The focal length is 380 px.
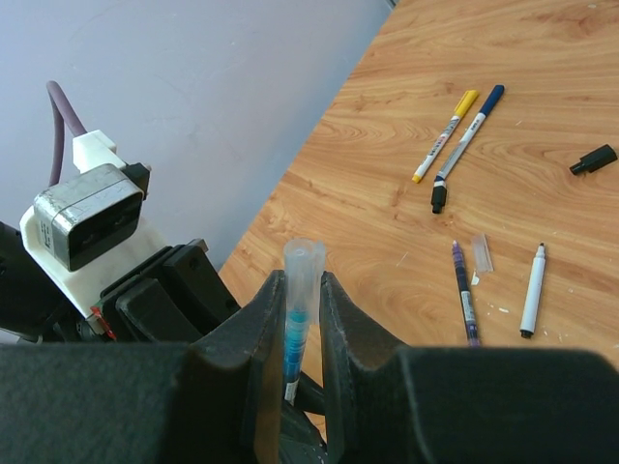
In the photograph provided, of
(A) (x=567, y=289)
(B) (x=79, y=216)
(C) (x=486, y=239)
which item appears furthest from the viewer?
(C) (x=486, y=239)

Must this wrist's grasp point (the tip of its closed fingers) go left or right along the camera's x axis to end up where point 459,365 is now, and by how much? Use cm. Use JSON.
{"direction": "right", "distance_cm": 2.0}

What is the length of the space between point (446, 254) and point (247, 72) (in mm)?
542

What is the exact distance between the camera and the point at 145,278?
0.652 ft

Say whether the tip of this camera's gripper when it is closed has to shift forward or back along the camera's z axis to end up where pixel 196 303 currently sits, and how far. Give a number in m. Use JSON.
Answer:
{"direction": "forward", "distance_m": 0.058}

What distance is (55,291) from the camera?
0.742ft

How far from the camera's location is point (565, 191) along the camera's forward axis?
1.132ft

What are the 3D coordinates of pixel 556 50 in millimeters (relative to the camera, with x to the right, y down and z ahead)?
(289, -207, 431)

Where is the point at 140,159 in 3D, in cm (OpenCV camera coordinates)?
(-30.6, -13.0, 69.0)

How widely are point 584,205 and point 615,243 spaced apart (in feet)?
0.145

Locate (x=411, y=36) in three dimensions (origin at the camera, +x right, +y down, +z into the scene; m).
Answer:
(0.190, -0.352, 0.679)

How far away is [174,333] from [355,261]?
0.331 meters

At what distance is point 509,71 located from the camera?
1.536ft

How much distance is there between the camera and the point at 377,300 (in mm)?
440

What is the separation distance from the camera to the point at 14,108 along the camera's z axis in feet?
1.918

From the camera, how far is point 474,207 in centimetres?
40.7

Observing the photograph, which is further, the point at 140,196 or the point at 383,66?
the point at 383,66

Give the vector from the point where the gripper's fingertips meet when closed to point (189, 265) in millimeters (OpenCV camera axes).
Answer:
(-59, 0, 61)

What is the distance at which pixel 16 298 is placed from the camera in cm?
21.2

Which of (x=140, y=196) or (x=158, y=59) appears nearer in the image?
(x=140, y=196)

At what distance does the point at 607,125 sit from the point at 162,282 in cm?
40.6

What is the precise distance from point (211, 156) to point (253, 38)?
9.50 inches

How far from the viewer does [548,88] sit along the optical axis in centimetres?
41.3

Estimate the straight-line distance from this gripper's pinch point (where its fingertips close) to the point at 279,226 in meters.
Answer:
0.533

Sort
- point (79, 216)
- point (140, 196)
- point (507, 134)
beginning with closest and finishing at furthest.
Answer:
point (79, 216), point (140, 196), point (507, 134)

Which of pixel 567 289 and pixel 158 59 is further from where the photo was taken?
pixel 158 59

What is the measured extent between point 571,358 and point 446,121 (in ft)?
1.715
